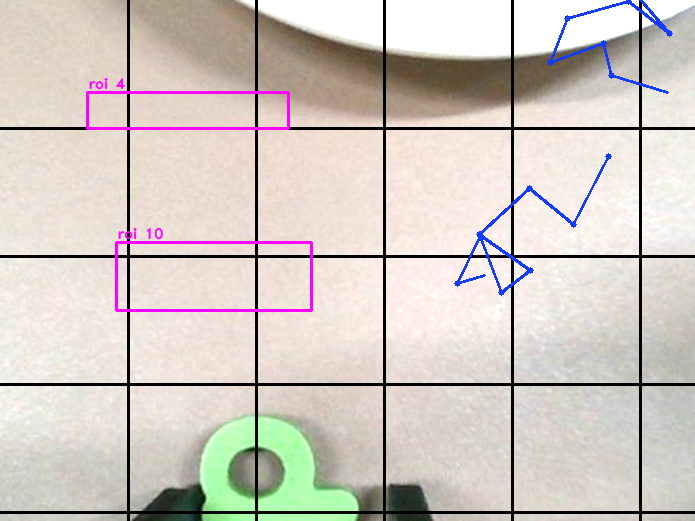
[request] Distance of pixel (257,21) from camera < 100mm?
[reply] No
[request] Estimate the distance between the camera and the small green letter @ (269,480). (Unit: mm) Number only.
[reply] 155
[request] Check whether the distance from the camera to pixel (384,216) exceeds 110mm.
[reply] Yes
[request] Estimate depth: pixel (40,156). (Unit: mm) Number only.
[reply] 165
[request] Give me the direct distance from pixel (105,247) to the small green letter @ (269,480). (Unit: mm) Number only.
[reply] 63
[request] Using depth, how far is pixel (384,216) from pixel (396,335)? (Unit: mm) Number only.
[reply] 28
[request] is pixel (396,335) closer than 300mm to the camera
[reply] Yes
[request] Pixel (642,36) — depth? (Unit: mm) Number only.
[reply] 181
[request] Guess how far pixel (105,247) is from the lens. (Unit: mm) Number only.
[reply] 162
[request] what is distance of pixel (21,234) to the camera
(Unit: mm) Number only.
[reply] 161
